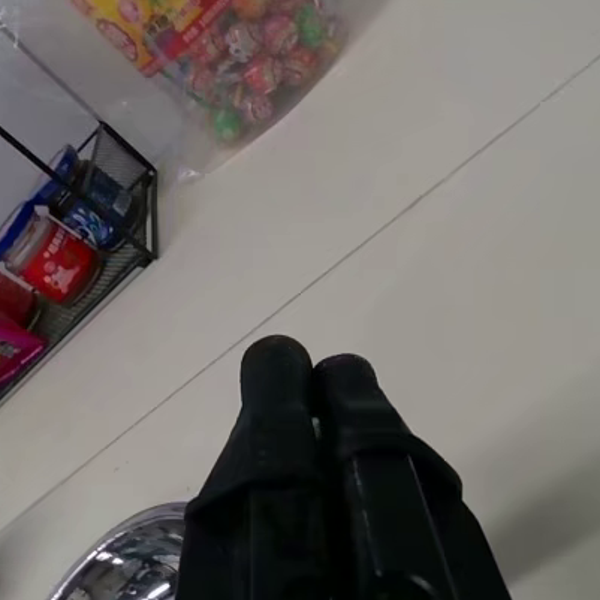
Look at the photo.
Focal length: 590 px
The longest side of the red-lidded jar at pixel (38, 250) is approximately 3.0 inches.
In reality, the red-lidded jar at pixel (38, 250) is 2.1 inches wide.
